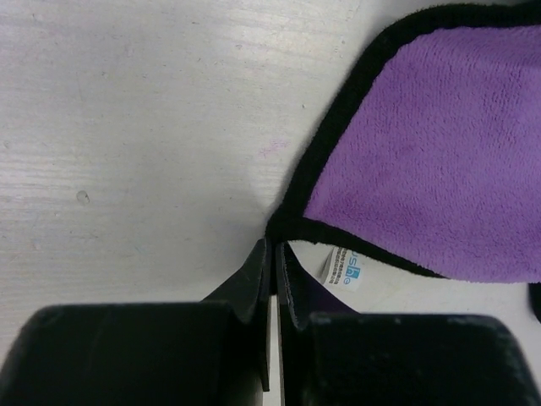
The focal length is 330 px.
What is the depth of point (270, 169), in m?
0.139
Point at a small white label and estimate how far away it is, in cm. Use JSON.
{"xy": [342, 274], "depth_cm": 17.0}
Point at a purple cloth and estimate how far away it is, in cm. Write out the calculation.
Position in the image: (431, 175)
Edge pixels: (422, 35), (422, 266)
Span in pixels = 266 - 35 = 231 px
True span ≈ 10.5 cm
Distance from the camera = focal length × true span / span in pixels = 330 × 10.5 / 231 = 15.0 cm
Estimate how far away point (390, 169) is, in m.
0.152
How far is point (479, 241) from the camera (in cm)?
17.2
